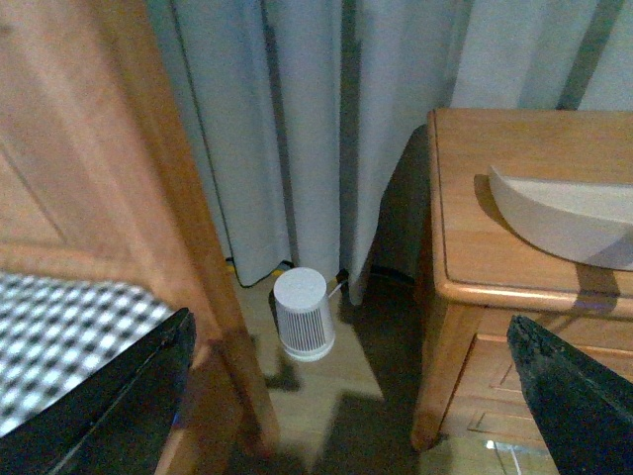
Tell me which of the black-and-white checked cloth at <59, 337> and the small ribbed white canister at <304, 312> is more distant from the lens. Looks like the small ribbed white canister.
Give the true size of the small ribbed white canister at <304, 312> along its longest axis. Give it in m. 0.216 metres.
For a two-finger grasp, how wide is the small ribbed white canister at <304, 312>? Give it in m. Just about 0.111 metres.
